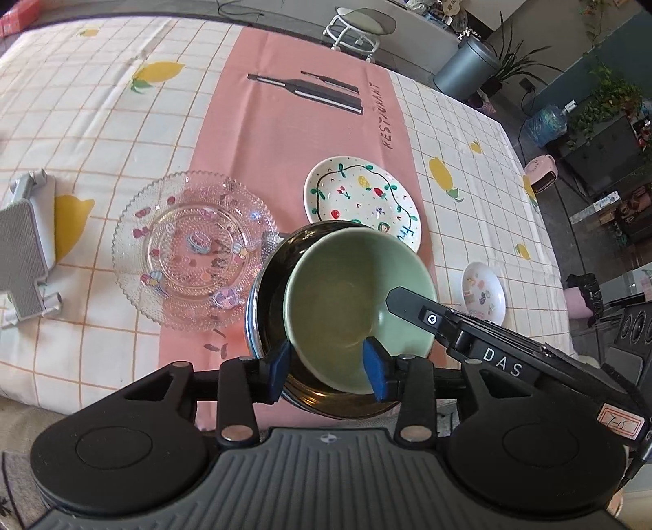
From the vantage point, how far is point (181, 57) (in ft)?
1.01

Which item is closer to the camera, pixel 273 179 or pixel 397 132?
pixel 273 179

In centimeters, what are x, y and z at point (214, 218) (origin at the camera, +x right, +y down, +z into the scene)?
(-10.2, -4.8, 26.0)

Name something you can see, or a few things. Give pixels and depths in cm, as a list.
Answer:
- grey bin [467,67]: 125.8 cm

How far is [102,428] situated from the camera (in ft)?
0.16

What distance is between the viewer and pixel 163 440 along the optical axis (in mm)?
52

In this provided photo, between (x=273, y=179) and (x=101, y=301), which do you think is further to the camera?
(x=273, y=179)

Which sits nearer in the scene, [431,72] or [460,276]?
[460,276]

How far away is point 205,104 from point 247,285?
226 millimetres

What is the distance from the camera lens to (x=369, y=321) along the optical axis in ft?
0.63

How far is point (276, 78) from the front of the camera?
35.9cm

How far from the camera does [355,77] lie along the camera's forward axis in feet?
1.44

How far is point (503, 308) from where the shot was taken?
1.206 ft

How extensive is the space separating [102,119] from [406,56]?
172.9 centimetres

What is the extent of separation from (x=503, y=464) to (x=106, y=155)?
35.6 cm

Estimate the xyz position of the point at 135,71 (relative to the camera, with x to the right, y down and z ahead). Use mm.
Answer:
(-250, -261, 272)

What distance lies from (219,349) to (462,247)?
1.091 ft

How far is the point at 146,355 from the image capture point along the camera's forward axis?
201 mm
